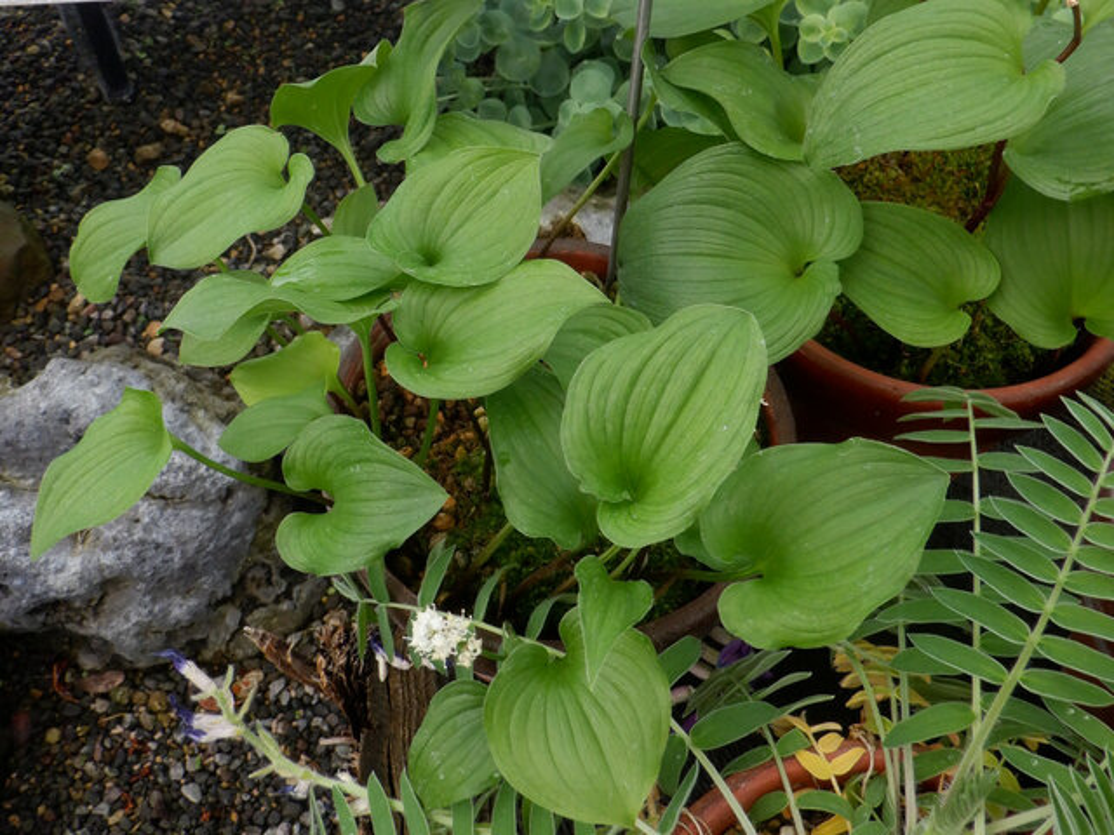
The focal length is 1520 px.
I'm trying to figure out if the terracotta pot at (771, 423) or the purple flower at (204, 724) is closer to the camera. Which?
The purple flower is closest.
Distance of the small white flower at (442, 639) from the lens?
455 millimetres.
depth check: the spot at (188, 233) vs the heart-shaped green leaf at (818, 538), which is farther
The spot at (188, 233) is the more distant one.
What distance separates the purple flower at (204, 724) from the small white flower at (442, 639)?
approx 83 millimetres
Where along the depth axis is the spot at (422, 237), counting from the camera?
Around 507 millimetres.
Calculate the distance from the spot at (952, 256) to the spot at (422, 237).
I'd say 192 millimetres.
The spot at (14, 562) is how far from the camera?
619 millimetres or so.
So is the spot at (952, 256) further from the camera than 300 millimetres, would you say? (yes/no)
Yes.
